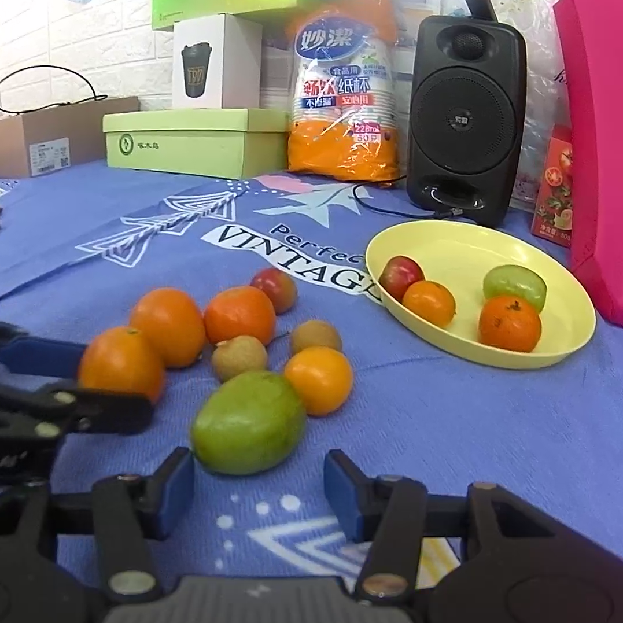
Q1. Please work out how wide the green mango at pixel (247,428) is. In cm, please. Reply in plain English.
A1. About 4.6 cm, judging by the image.

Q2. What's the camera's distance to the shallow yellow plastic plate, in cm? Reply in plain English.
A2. Estimated at 34.2 cm.

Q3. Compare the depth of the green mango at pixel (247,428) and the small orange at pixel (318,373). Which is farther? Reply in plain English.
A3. The small orange.

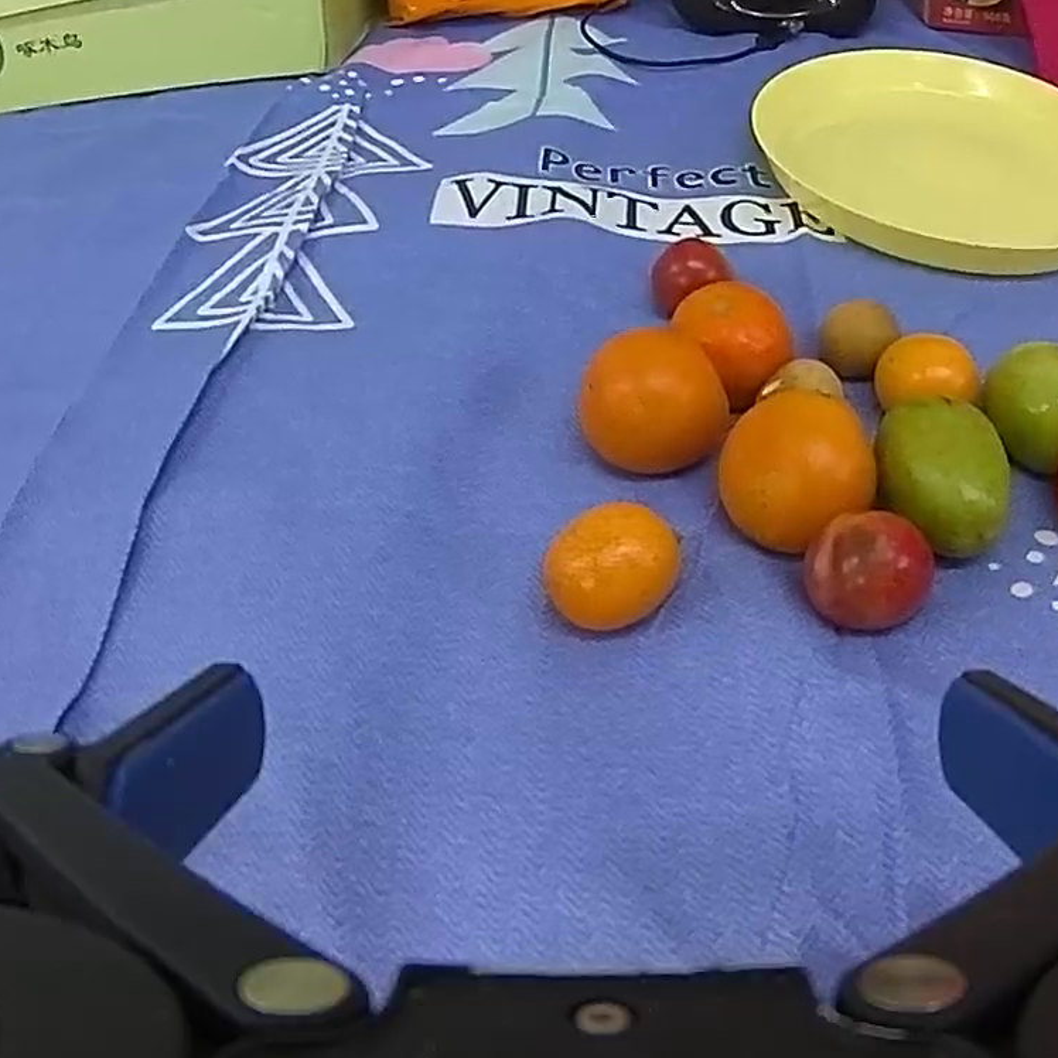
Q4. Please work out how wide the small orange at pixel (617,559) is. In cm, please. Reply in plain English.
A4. About 3.5 cm, judging by the image.

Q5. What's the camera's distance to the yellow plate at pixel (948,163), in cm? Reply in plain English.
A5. Estimated at 46.3 cm.

